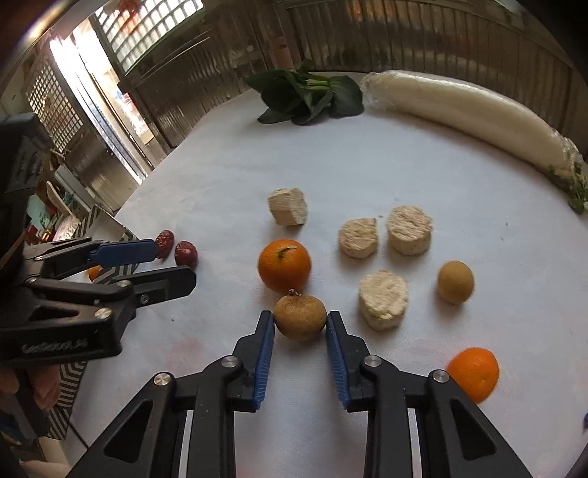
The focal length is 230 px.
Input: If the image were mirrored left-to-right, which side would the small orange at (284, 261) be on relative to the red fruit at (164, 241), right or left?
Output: Left
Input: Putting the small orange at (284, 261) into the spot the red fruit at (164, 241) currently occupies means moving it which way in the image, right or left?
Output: Left
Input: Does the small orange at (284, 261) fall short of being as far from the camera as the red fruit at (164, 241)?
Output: Yes
